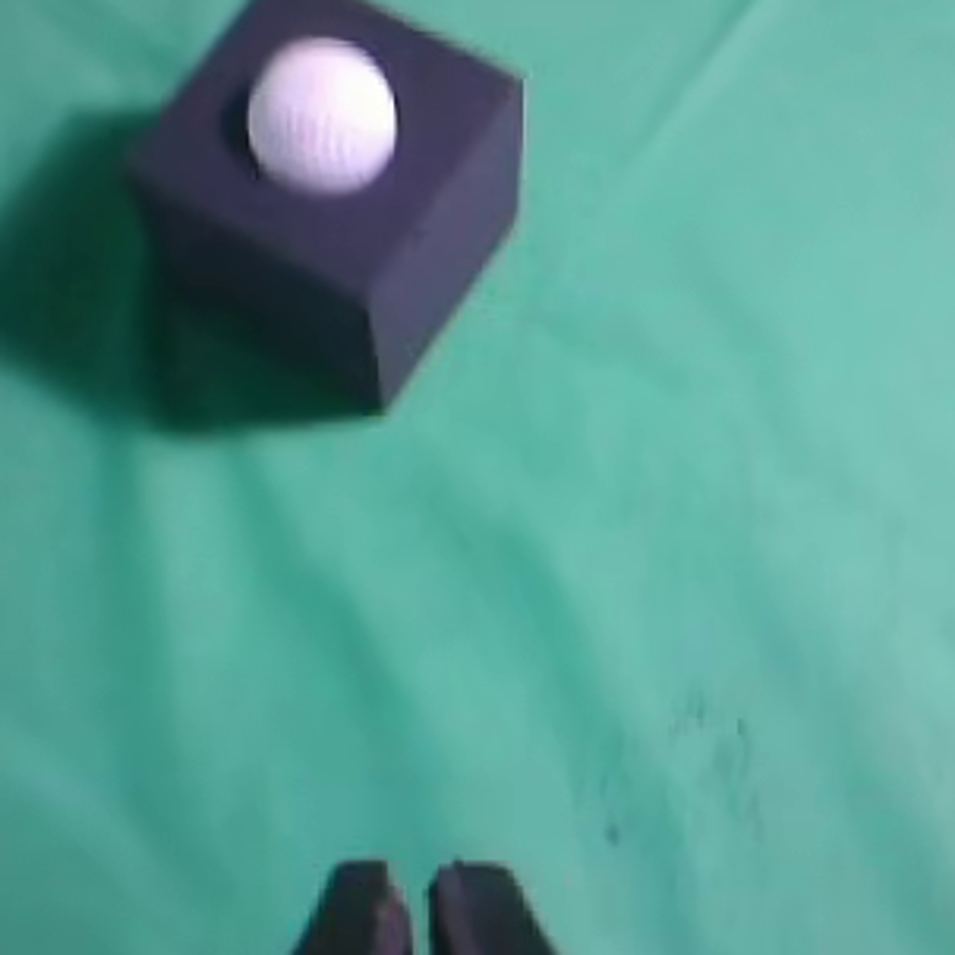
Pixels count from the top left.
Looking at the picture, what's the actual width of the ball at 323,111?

40 millimetres

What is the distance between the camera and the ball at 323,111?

417 millimetres

